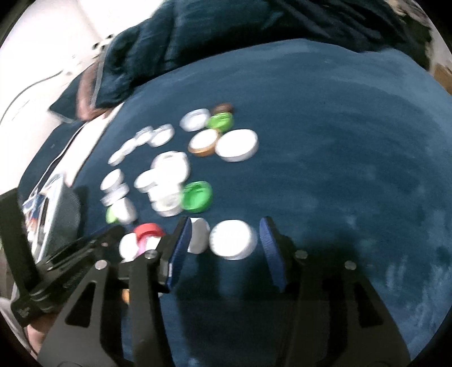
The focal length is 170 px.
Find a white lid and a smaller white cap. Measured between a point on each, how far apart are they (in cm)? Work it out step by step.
White lid: pixel (233, 239), depth ≈ 12.1 cm
Smaller white cap: pixel (198, 236), depth ≈ 13.9 cm
Offset in the image plane ≈ 2.8 cm
Depth offset = 13.9 - 12.1 = 1.8 cm
Total distance = √(offset in the image plane² + depth offset²) = √(2.8² + 1.8²) = 3.3 cm
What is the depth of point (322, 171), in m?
0.139
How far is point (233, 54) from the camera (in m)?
0.415
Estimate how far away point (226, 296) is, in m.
0.110
